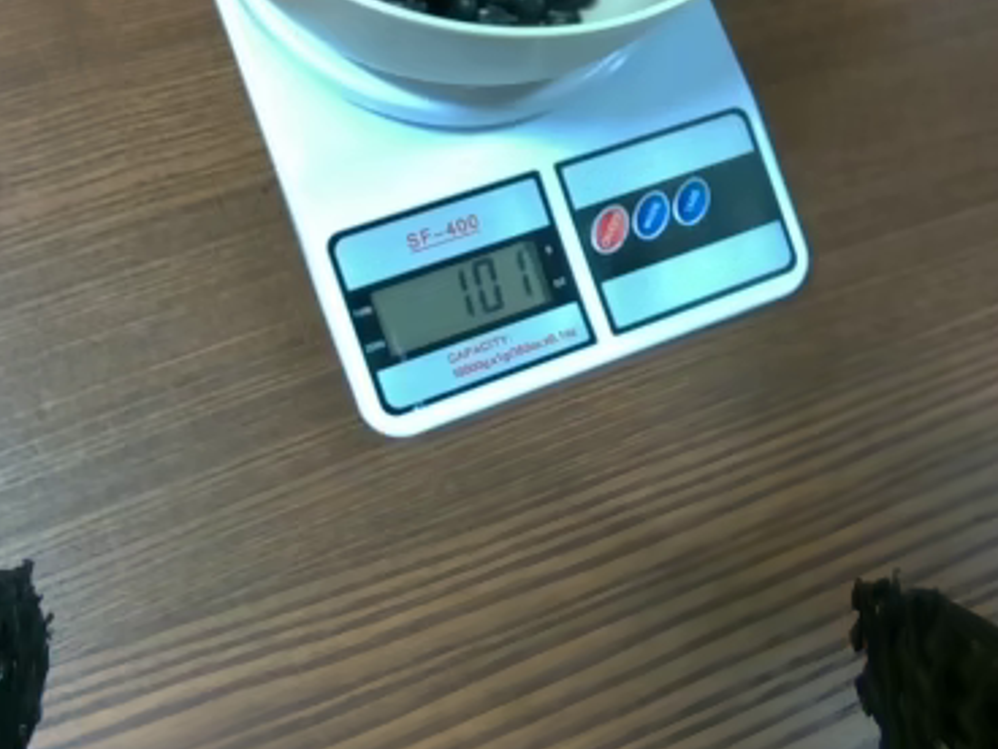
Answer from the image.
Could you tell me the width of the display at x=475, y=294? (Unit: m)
~0.021 metres.
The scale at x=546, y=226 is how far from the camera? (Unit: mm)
~268 millimetres.
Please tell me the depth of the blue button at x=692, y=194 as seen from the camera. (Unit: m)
~0.277 metres.
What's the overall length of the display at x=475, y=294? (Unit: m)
~0.050 metres.
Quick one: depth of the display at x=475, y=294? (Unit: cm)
~26.2 centimetres.
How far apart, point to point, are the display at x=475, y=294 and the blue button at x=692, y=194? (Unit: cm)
~7.7 centimetres.
